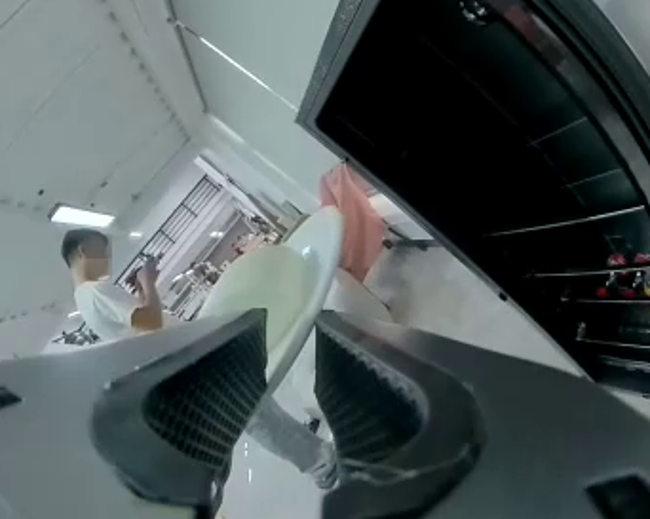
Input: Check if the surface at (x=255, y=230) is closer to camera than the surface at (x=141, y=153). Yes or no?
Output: no
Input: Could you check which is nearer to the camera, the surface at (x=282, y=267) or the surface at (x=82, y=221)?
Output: the surface at (x=282, y=267)
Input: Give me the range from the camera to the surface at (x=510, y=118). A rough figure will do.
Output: roughly 0.5 m
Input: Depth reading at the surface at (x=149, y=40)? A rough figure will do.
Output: roughly 1.5 m
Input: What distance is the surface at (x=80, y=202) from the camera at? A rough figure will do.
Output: roughly 2.5 m
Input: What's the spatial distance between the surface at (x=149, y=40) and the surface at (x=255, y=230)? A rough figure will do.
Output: roughly 3.4 m
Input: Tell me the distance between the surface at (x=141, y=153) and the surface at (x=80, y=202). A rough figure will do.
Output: roughly 0.9 m
